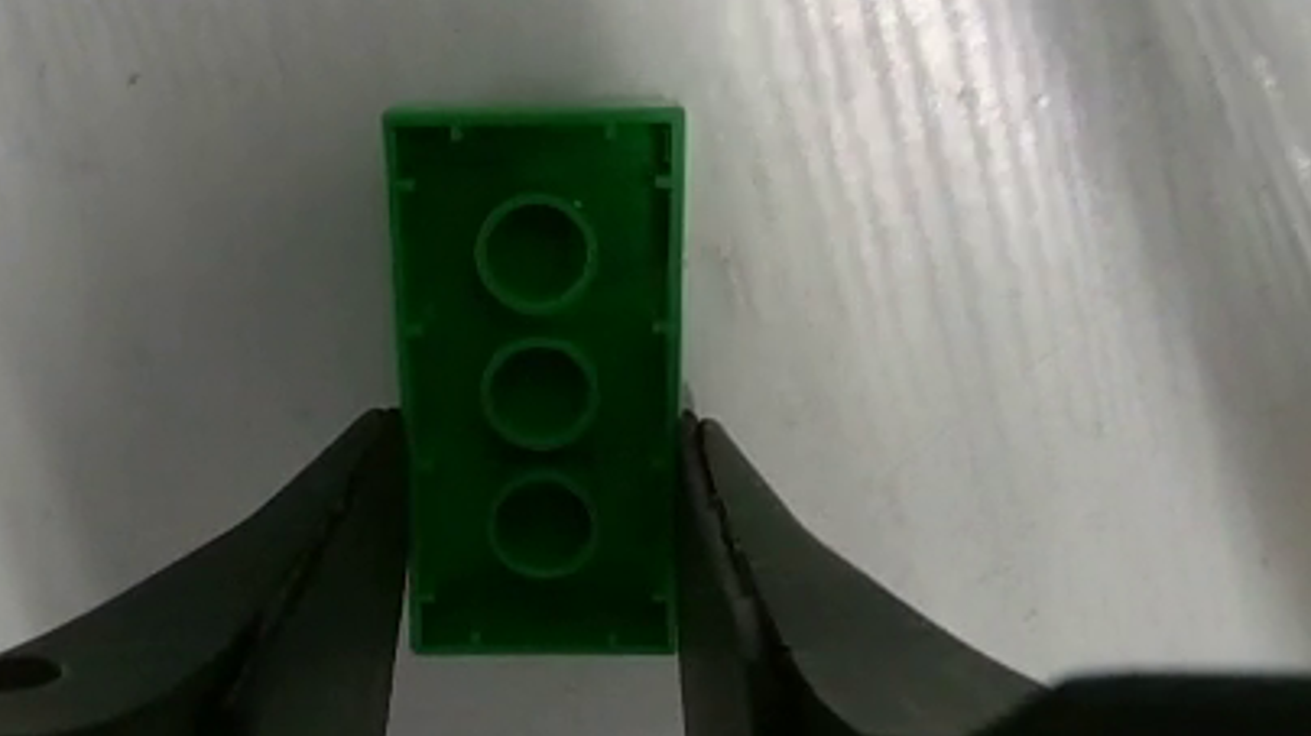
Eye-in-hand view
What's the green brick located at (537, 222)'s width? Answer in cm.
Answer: about 3.0 cm
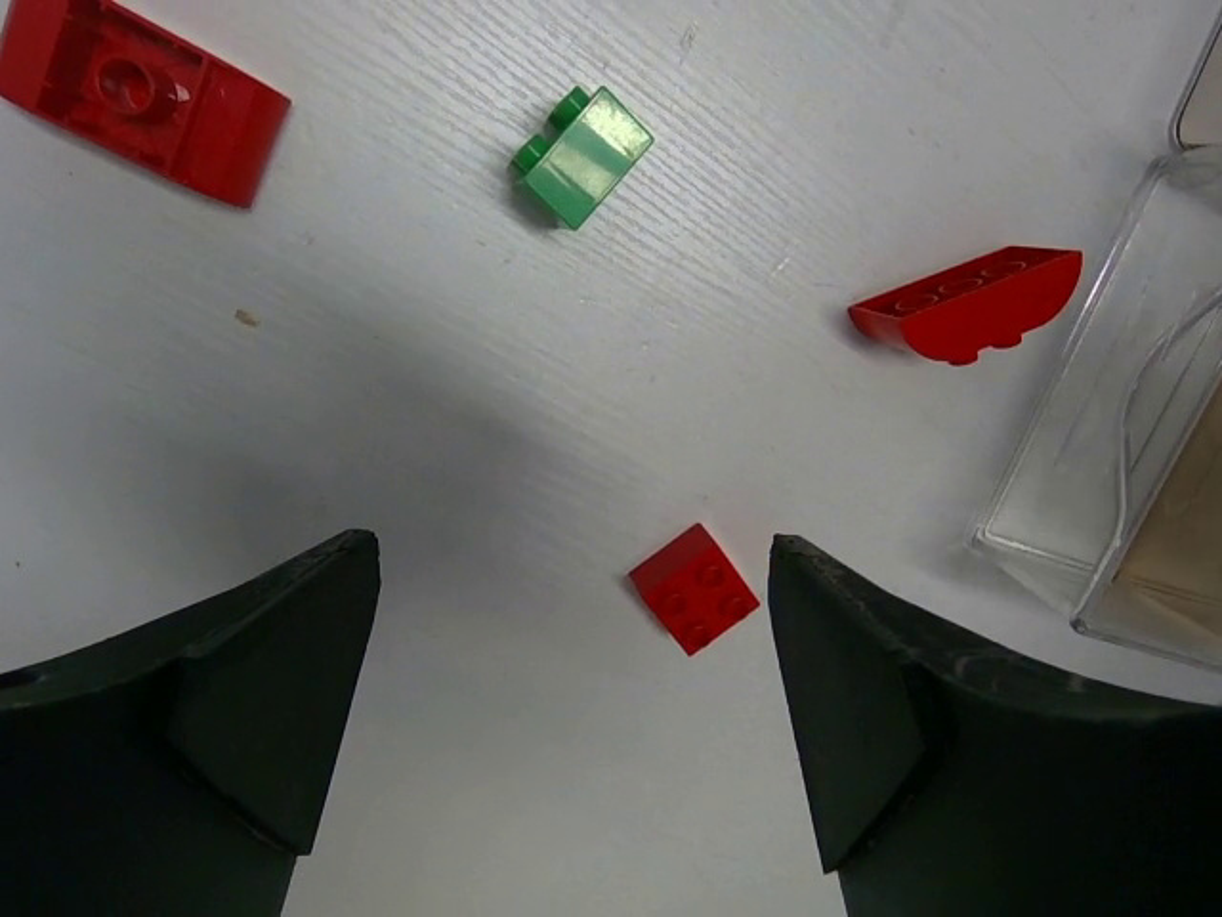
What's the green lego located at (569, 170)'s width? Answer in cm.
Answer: about 3.2 cm
